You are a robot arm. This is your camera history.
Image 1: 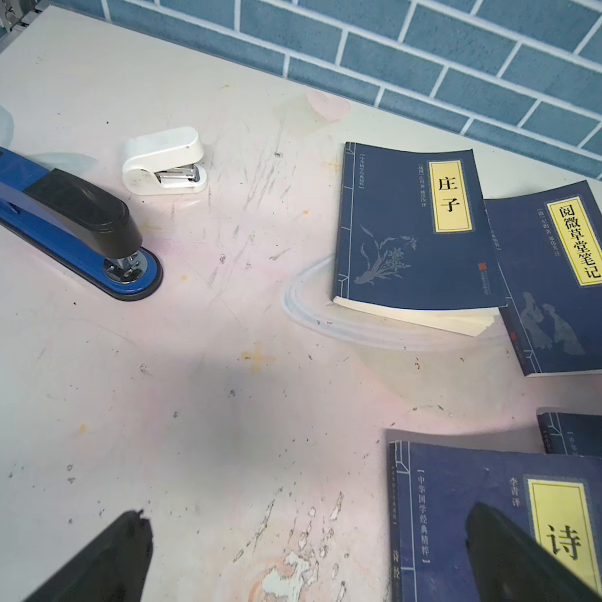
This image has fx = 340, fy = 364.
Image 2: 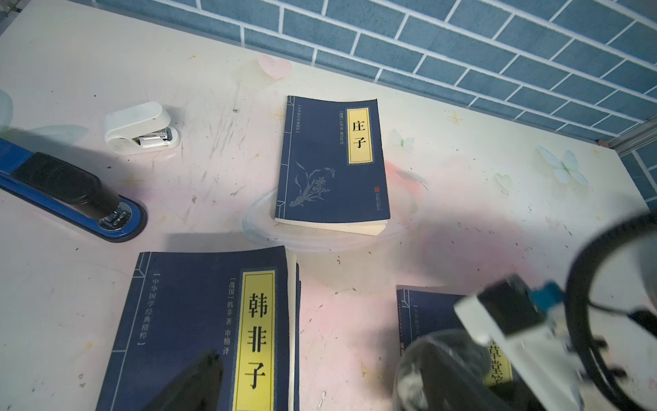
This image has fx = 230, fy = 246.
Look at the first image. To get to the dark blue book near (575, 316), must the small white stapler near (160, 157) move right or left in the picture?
right
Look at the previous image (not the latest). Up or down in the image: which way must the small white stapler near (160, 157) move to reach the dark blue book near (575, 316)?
down
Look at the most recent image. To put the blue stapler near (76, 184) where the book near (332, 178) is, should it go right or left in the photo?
right
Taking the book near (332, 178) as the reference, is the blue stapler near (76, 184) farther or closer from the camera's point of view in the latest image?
closer
